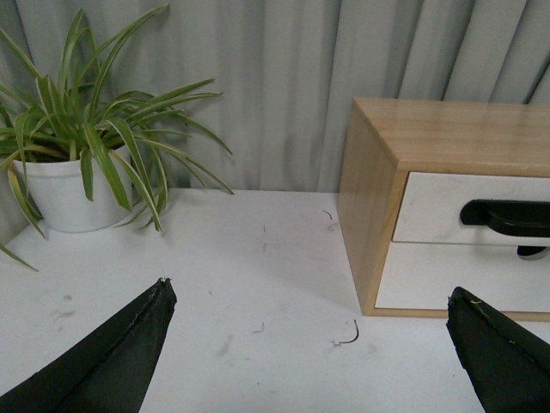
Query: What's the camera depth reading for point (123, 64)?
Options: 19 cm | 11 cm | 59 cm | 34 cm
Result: 59 cm
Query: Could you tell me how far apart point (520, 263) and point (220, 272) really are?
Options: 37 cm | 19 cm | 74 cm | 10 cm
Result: 37 cm
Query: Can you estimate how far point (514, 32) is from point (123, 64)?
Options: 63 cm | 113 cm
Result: 63 cm
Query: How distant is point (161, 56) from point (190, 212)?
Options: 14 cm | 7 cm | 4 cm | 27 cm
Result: 27 cm
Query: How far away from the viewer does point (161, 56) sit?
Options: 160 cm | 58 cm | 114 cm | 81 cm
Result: 58 cm
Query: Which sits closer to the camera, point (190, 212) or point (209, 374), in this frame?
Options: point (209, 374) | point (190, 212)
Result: point (209, 374)
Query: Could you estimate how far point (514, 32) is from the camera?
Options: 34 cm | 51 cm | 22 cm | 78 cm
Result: 51 cm
